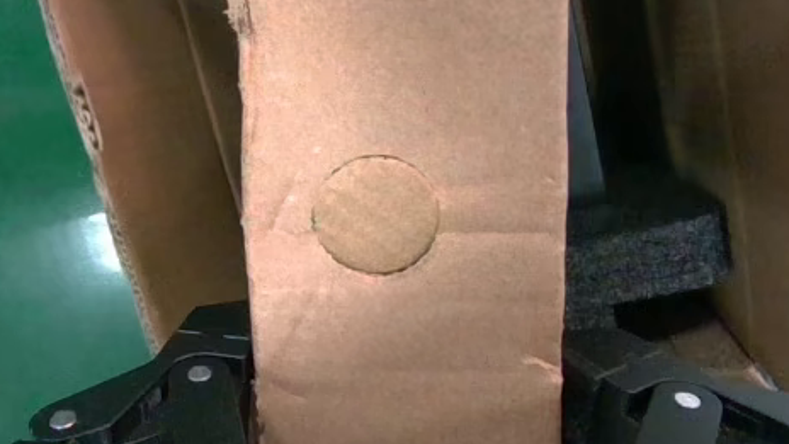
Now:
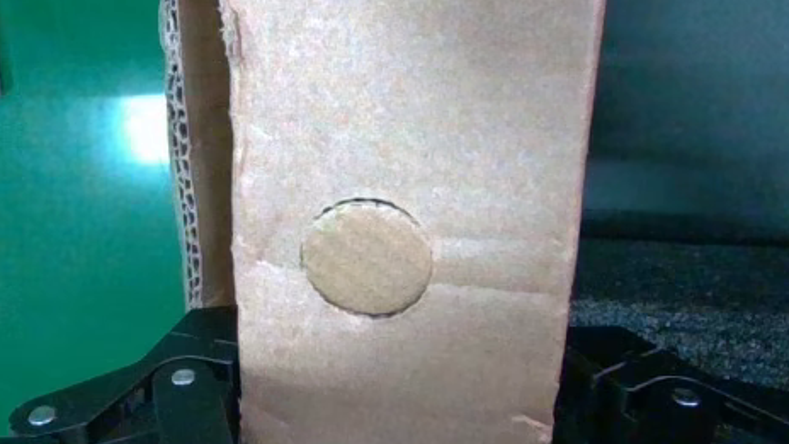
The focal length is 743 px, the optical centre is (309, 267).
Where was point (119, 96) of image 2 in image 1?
[77, 218]
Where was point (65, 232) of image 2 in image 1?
[55, 347]
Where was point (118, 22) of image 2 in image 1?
[63, 159]
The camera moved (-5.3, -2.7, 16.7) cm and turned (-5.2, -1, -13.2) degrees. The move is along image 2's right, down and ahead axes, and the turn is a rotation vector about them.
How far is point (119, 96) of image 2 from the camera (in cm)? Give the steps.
Same point in image 1: (77, 218)
Lens distortion: small
Corrected for the turn = (77, 218) rotated by (5.2, 1, 13.2) degrees = (113, 100)
Shift in x = 113 - 119 = -6 px, too small to triangulate
Depth by eye: about 119.5 cm
